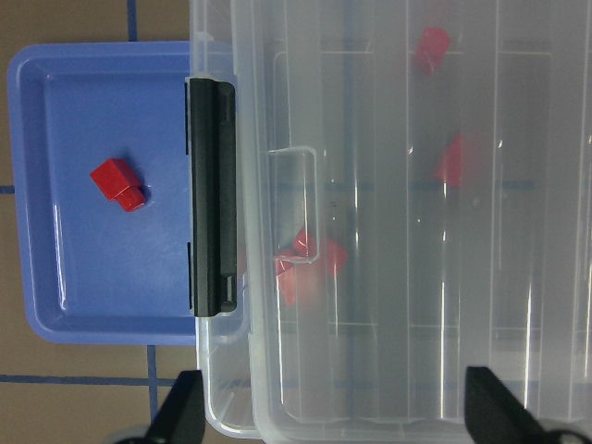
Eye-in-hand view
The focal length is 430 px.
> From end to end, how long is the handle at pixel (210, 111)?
172 mm.
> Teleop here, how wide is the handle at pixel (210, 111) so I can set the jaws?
32 mm.
